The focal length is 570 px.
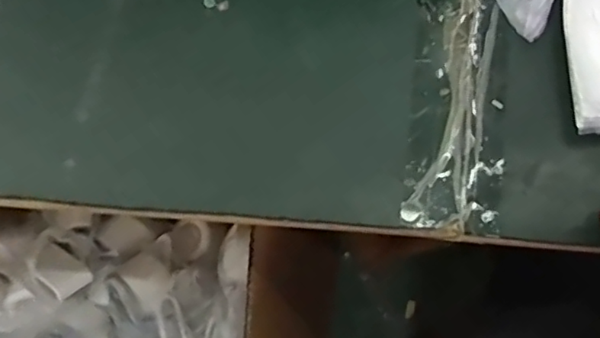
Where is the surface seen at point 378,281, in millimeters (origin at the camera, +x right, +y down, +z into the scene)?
(158, 217, 1136)

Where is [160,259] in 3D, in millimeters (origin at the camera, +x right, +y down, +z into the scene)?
(-151, 99, 711)

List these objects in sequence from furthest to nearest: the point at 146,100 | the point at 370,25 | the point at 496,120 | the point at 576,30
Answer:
the point at 146,100
the point at 370,25
the point at 496,120
the point at 576,30

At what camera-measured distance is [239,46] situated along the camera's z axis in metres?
0.54

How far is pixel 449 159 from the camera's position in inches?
16.98

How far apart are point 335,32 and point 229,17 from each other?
0.319 feet

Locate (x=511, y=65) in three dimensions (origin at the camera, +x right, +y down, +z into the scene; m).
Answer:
(0.168, -0.081, 0.427)

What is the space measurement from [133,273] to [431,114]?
1.349 feet

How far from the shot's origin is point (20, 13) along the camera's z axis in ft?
1.75

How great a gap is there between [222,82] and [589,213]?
1.134ft

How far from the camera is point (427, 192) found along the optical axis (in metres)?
0.43

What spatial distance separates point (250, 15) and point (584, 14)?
293 mm

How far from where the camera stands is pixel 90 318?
2.412ft

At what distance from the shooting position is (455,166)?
1.404 feet

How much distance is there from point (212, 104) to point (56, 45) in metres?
0.14

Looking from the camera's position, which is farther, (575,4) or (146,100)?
(146,100)

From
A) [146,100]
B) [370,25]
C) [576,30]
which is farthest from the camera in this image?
[146,100]

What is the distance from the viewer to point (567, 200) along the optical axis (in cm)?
40.4

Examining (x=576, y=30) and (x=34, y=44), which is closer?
(x=576, y=30)

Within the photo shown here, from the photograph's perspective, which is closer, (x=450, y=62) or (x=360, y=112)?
(x=450, y=62)

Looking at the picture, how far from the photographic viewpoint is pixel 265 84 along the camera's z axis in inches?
21.78

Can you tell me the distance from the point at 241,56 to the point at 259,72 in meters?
0.02

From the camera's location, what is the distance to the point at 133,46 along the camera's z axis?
1.789 ft
